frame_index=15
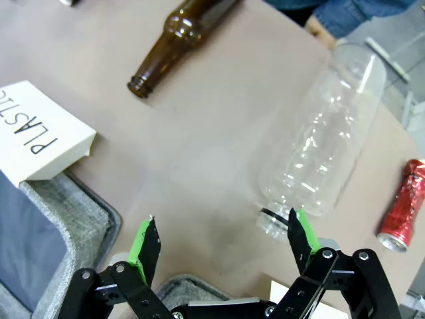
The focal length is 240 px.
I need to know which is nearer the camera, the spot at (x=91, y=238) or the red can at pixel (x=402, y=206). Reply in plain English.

Of the spot at (x=91, y=238) and the red can at pixel (x=402, y=206), nearest the camera position is the spot at (x=91, y=238).

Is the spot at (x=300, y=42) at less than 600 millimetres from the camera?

yes

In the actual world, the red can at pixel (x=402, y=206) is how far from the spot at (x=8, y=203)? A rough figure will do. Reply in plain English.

The real-world distance between the red can at pixel (x=402, y=206) and the spot at (x=8, y=203) is approximately 502 millimetres.

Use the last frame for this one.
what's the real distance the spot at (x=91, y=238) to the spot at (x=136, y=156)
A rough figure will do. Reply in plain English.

The spot at (x=136, y=156) lies at a distance from the spot at (x=91, y=238) of about 103 millimetres.

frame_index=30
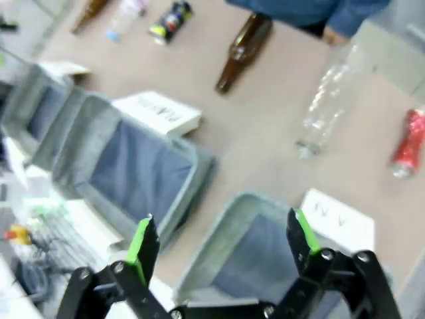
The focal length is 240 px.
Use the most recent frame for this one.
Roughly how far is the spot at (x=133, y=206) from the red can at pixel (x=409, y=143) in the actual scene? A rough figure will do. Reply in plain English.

The spot at (x=133, y=206) and the red can at pixel (x=409, y=143) are 537 millimetres apart.

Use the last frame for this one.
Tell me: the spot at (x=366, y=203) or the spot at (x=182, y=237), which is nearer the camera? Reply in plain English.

Checking the spot at (x=366, y=203) against the spot at (x=182, y=237), the one with less depth is the spot at (x=366, y=203).

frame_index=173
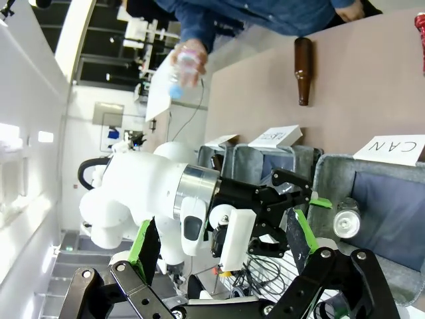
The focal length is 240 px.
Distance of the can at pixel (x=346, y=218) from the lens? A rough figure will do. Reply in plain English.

Seen from the camera, the can at pixel (x=346, y=218) lies at a depth of 359 millimetres.

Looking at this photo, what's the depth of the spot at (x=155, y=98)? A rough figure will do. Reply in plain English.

As far as I can tell, the spot at (x=155, y=98) is 2379 millimetres from the camera.

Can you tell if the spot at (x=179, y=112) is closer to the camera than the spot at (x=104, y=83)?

yes

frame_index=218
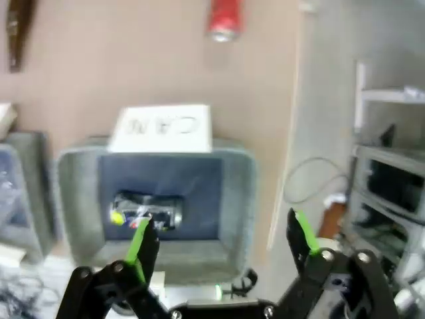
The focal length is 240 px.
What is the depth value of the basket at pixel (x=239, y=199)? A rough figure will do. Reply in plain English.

The depth of the basket at pixel (x=239, y=199) is 385 millimetres.

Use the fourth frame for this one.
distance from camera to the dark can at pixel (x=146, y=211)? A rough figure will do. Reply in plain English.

The dark can at pixel (x=146, y=211) appears at a camera distance of 374 millimetres.

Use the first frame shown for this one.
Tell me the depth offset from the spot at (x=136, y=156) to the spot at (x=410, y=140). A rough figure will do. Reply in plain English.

The distance from the camera to the spot at (x=410, y=140) minus the distance to the spot at (x=136, y=156) comes out to 50 millimetres.

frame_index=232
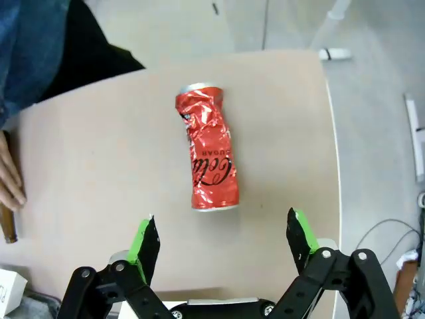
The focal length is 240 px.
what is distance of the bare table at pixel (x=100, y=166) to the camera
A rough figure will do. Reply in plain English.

The bare table at pixel (x=100, y=166) sits 295 millimetres from the camera.

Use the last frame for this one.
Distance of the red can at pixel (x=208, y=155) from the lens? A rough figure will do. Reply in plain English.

The red can at pixel (x=208, y=155) has a depth from the camera of 235 millimetres.

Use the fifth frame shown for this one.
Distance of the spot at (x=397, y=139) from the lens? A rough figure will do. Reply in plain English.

The distance from the camera to the spot at (x=397, y=139) is 1027 millimetres.

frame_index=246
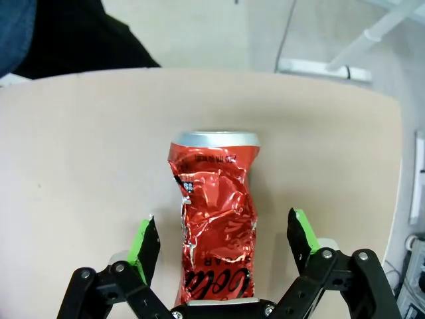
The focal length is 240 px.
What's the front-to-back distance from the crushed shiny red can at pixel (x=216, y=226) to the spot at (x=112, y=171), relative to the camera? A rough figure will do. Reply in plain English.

Along the optical axis, the spot at (x=112, y=171) is offset behind the crushed shiny red can at pixel (x=216, y=226) by 49 millimetres.

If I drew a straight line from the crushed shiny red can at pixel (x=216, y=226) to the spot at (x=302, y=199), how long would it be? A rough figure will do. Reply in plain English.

From the crushed shiny red can at pixel (x=216, y=226) to the spot at (x=302, y=199) it is 74 millimetres.

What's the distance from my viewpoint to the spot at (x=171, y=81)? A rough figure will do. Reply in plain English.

The depth of the spot at (x=171, y=81) is 165 millimetres.

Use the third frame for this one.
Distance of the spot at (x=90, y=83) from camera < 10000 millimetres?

yes

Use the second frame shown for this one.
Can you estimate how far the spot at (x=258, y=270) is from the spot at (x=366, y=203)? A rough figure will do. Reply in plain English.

Taking depth into account, the spot at (x=366, y=203) and the spot at (x=258, y=270) are 223 millimetres apart.

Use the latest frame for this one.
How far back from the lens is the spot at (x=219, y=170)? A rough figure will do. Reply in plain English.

The camera depth at the spot at (x=219, y=170) is 117 millimetres.

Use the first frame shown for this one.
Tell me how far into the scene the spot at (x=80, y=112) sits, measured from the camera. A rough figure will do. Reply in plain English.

Looking through the camera, the spot at (x=80, y=112) is about 244 millimetres away.

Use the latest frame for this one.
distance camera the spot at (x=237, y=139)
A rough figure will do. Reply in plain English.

Relative to the camera, the spot at (x=237, y=139) sits at a depth of 116 millimetres.

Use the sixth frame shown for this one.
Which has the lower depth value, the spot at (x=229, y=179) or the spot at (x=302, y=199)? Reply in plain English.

Of the spot at (x=229, y=179) and the spot at (x=302, y=199), the lower depth value goes to the spot at (x=229, y=179).

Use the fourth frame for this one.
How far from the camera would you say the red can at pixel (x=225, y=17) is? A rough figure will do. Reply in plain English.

Relative to the camera, the red can at pixel (x=225, y=17) sits at a depth of 313 millimetres.

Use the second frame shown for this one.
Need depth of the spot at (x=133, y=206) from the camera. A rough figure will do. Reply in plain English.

The camera sees the spot at (x=133, y=206) at a depth of 464 millimetres.

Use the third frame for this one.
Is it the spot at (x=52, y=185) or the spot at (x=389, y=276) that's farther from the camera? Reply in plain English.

In terms of distance to the camera, between the spot at (x=52, y=185) and the spot at (x=389, y=276) the larger belongs to the spot at (x=52, y=185).

